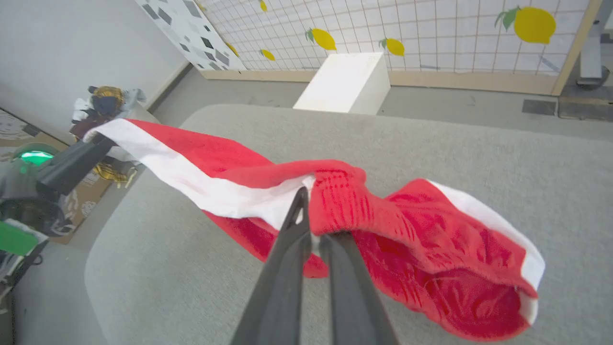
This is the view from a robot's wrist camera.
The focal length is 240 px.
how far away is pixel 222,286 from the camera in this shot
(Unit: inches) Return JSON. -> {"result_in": 11.6}
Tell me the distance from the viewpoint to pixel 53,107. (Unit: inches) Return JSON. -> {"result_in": 50.6}
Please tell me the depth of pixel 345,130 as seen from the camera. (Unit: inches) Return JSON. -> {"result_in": 13.6}
